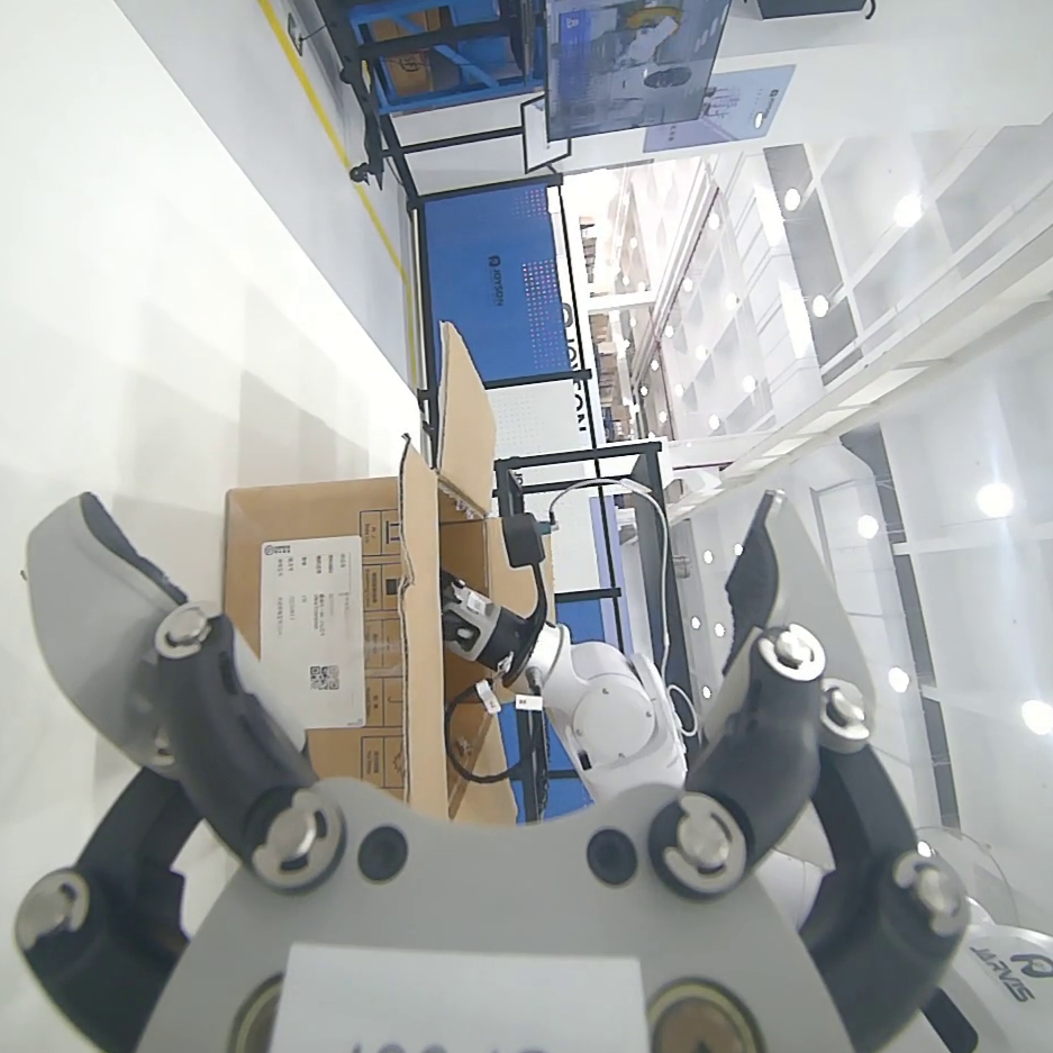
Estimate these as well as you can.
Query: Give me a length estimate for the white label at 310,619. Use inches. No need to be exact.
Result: 5
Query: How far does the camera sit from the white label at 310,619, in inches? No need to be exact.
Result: 14
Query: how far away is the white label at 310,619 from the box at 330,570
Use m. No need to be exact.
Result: 0.04
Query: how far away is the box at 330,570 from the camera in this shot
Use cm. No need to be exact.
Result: 37
